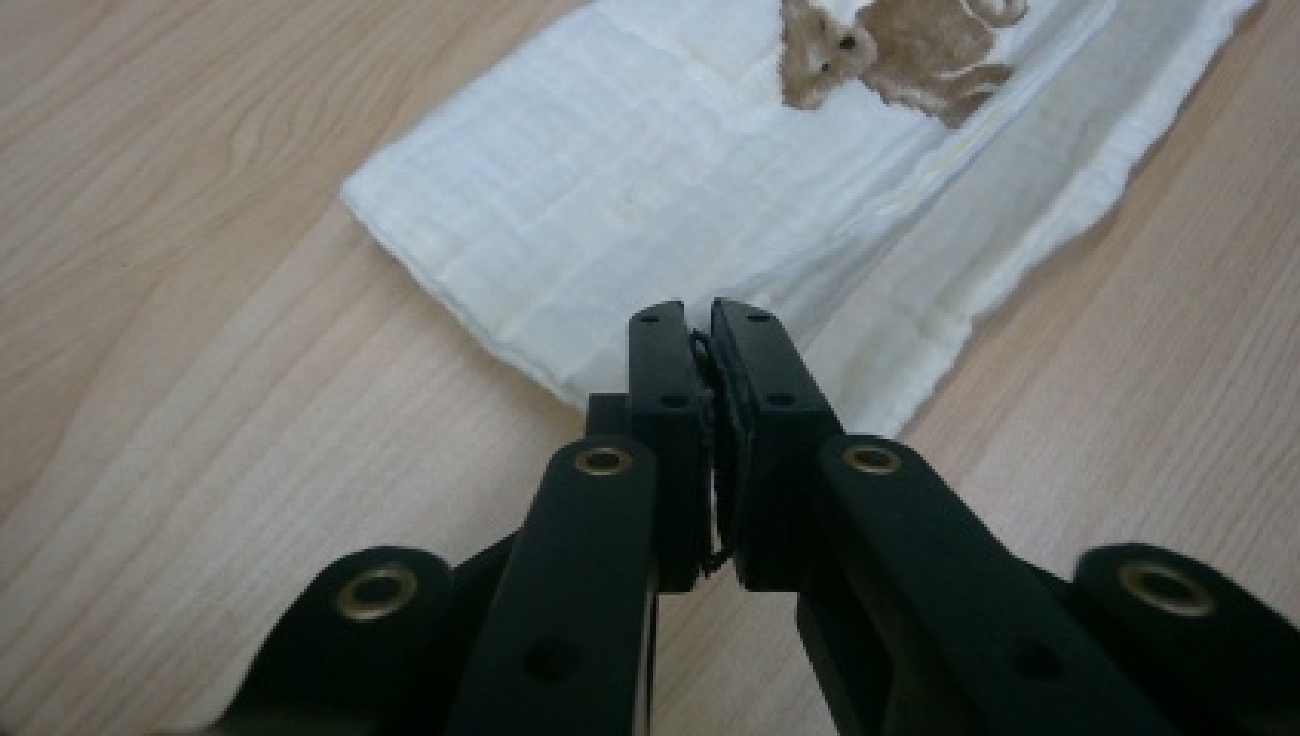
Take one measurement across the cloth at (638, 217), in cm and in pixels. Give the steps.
Real size ≈ 18.6 cm
Edges: (357, 217), (1099, 217)
Apparent size = 1099 - 357 = 742 px
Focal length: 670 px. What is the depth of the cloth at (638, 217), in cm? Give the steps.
Distance = focal length × real size / apparent size = 670 × 18.6 / 742 = 16.8 cm
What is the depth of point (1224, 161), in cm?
17.8
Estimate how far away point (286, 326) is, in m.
0.159
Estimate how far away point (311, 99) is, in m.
0.186
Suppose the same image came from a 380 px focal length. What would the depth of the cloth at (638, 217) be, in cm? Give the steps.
Distance = focal length × real size / apparent size = 380 × 18.6 / 742 = 9.5 cm
